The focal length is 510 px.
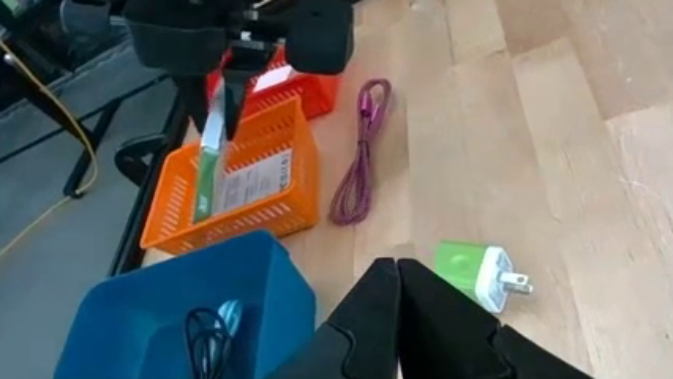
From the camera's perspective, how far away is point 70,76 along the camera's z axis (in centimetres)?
405.8

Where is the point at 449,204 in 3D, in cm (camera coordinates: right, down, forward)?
(8.1, 1.1, 36.7)

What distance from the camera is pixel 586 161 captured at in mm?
331

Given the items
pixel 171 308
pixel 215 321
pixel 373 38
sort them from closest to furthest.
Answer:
1. pixel 215 321
2. pixel 171 308
3. pixel 373 38

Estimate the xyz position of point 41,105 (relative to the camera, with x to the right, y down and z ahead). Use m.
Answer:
(-1.582, -0.454, 2.737)

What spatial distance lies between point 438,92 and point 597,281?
221 millimetres

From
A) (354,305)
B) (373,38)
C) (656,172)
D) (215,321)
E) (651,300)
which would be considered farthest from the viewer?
(373,38)

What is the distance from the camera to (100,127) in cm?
310.7

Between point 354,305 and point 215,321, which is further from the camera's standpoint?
point 215,321

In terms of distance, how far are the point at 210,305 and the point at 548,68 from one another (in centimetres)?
32.5

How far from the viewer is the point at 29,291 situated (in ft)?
7.81

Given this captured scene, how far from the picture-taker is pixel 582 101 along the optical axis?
363 millimetres

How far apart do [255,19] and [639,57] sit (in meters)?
0.27

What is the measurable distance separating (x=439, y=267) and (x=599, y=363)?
9.5 cm

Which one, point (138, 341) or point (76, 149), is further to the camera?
point (76, 149)

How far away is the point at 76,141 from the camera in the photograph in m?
3.20

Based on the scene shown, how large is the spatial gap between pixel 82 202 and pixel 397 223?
104.24 inches

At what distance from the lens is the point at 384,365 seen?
63mm

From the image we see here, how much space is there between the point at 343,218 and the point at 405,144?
0.08m

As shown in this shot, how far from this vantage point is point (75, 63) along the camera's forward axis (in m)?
4.03

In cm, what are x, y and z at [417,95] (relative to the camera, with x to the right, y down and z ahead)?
(7.2, -8.4, 45.8)

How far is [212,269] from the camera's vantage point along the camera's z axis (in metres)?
0.38

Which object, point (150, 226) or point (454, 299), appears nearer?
point (454, 299)
